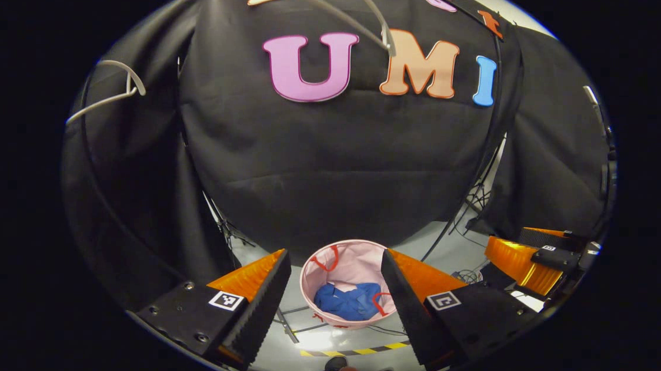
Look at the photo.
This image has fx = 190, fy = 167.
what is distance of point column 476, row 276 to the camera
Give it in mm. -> About 834 millimeters from the camera.
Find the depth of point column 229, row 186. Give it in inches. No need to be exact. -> Its depth is about 26 inches.
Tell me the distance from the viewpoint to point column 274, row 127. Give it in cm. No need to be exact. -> The camera is 58 centimeters from point column 274, row 127.
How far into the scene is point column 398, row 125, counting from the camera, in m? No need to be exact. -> Close to 0.62 meters.
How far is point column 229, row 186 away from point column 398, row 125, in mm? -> Roughly 699 millimeters.
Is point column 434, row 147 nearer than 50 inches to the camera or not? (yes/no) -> Yes
